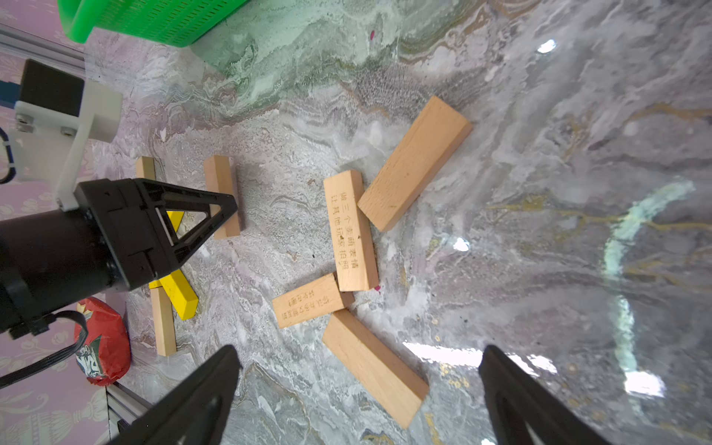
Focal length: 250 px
L/R of the green basket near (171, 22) w.r.t. gripper: Left
the wooden block near (441, 128) side relative to gripper (left/right): Right
forward reach from the gripper tips to the wooden block near (441, 128): 0.08 metres
